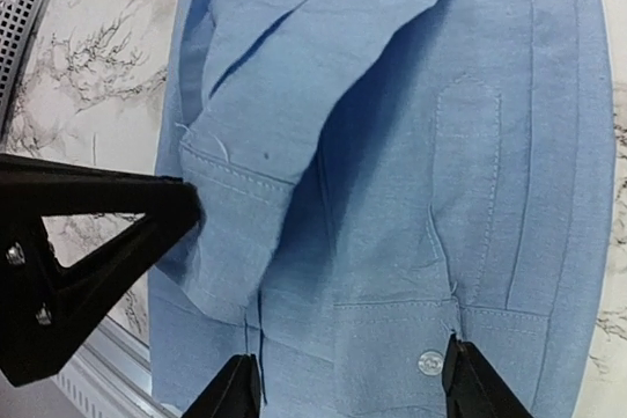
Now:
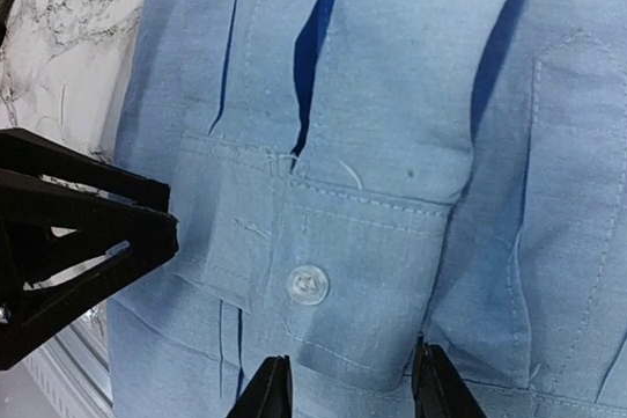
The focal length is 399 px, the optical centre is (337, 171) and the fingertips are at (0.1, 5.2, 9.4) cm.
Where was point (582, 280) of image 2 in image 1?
[477, 226]
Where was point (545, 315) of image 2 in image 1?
[457, 251]
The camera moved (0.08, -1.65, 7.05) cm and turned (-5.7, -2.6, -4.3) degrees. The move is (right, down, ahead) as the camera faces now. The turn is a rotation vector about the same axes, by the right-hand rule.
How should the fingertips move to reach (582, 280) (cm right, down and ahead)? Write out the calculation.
Same point in image 1: (477, 226)
Lens distortion: too large to triangulate
Depth ≈ 8.9 cm
Right of the camera ≈ 6.5 cm
Down from the camera ≈ 2.9 cm
From the fingertips = (right, down, depth) - fingertips = (6.5, 2.9, 8.9) - (0.1, 5.2, 9.4) = (6.4, -2.3, -0.5) cm
Between the fingers? no
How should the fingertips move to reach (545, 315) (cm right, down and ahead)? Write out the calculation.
Same point in image 1: (457, 251)
Lens distortion: too large to triangulate
Depth ≈ 9.2 cm
Right of the camera ≈ 5.6 cm
Down from the camera ≈ 3.8 cm
From the fingertips = (right, down, depth) - fingertips = (5.6, 3.8, 9.2) - (0.1, 5.2, 9.4) = (5.5, -1.4, -0.2) cm
Between the fingers? no
